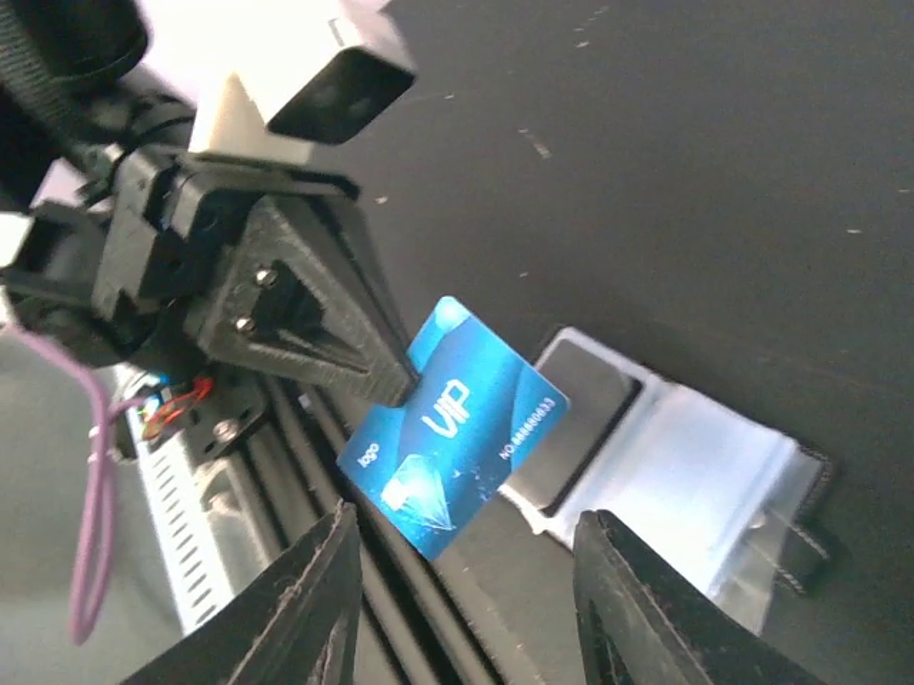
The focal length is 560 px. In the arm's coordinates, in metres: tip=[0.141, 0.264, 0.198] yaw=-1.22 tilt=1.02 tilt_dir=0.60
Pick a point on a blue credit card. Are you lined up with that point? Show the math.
Blue credit card: at (454, 425)
Spot straight below the gripper: (632, 615)
Error right in the image ≈ -0.032 m
Error up in the image ≈ 0.051 m
Image right, in the arm's axes = (cos(yaw), sin(yaw)) = (cos(-1.22), sin(-1.22)) = (0.344, -0.939)
Image up, in the arm's axes = (-sin(yaw), cos(yaw)) = (0.939, 0.344)
Move = error right × image right + error up × image up = -0.032 × (0.344, -0.939) + 0.051 × (0.939, 0.344) = (0.037, 0.048) m
Goal = tip + move = (0.141, 0.264) + (0.037, 0.048) = (0.178, 0.312) m
Distance to move = √(0.037² + 0.048²) = 0.061 m
Lined up (within 0.02 m)? 0.061 ≥ 0.02, so no
